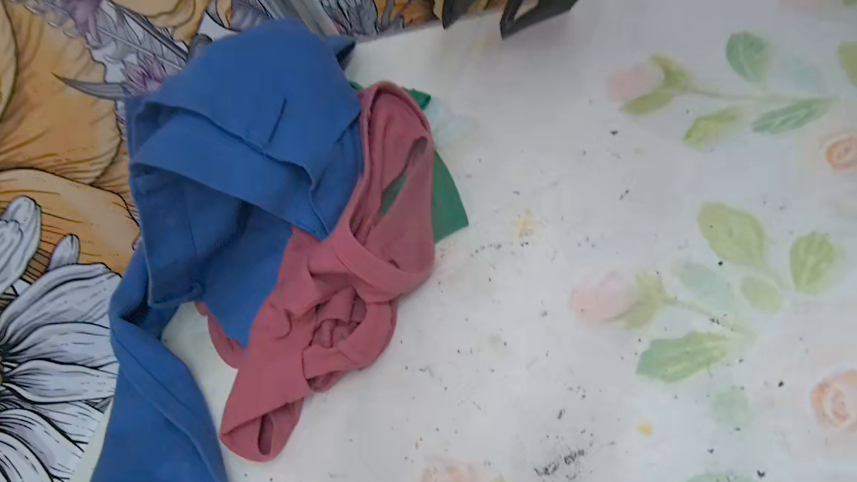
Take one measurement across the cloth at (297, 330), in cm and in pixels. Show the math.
True size ≈ 29.2 cm
Opposite edges: (222, 440), (430, 136)
Apparent size = √((430 - 222)² + (440 - 136)²) = 368 px
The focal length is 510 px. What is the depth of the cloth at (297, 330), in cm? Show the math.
Depth = focal length · true size / apparent size = 510 · 29.2 / 368 = 40.5 cm
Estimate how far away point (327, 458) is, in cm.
38.7
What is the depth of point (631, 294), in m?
0.334
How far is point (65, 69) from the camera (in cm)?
51.0
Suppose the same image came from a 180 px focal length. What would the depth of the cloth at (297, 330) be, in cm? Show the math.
Depth = focal length · true size / apparent size = 180 · 29.2 / 368 = 14.3 cm
